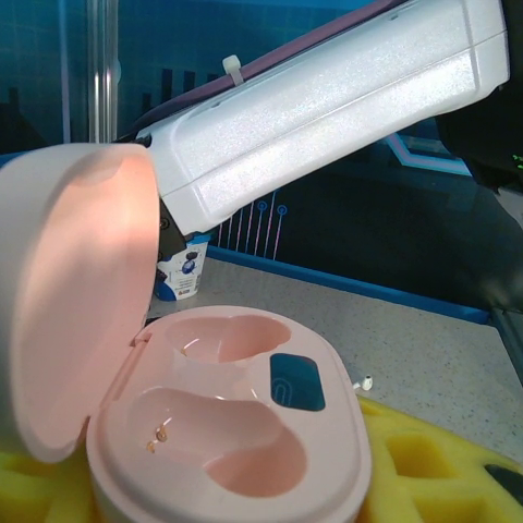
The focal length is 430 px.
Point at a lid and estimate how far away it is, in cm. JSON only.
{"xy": [85, 233], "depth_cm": 7.0}
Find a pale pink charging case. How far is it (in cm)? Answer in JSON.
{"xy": [53, 365], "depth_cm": 5.9}
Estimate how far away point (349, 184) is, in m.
0.70
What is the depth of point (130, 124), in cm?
80.2
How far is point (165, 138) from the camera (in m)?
0.20
